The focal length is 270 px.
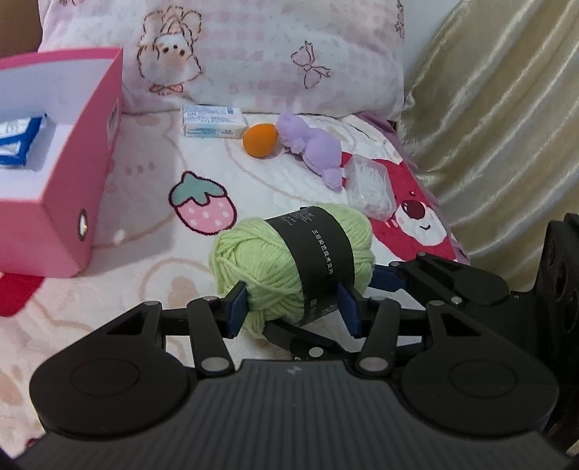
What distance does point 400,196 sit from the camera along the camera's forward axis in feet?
1.28

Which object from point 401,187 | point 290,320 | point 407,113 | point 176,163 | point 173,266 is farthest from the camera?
point 407,113

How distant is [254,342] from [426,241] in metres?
0.28

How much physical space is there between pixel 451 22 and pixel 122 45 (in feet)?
2.80

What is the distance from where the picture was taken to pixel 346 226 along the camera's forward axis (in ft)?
0.56

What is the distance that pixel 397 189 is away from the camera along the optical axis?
0.40 meters

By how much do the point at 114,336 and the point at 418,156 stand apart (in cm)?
88.8

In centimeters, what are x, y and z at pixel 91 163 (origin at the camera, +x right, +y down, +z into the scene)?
(-16.5, -4.9, 17.4)

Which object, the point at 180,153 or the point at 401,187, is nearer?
the point at 180,153

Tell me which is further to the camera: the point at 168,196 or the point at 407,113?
the point at 407,113

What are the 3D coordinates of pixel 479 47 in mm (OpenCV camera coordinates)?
(536, -501, 501)

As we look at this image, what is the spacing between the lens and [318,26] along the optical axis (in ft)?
1.10

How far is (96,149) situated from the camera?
181 millimetres

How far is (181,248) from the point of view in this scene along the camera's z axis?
0.745 feet

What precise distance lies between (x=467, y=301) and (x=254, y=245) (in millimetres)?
133

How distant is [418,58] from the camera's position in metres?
0.67

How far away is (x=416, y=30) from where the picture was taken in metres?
0.58

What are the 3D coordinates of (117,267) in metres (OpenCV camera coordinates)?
(-0.147, 0.038, 0.192)

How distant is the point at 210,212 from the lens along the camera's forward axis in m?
0.26

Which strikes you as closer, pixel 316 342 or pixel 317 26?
pixel 316 342

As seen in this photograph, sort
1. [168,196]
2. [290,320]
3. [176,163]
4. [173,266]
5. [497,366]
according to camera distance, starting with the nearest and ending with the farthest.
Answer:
[497,366], [290,320], [173,266], [168,196], [176,163]

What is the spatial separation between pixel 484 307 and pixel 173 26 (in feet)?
1.36

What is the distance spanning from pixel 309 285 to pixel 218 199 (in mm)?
165
